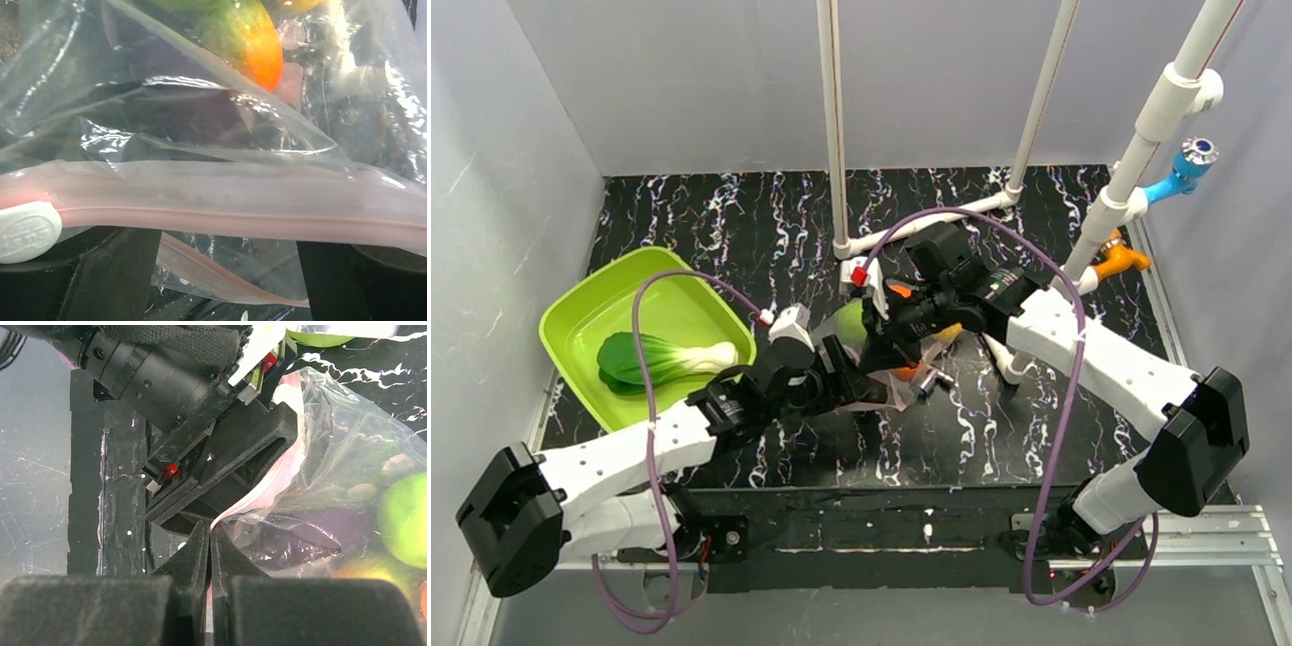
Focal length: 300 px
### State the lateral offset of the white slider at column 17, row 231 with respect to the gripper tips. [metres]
0.048 m to the left

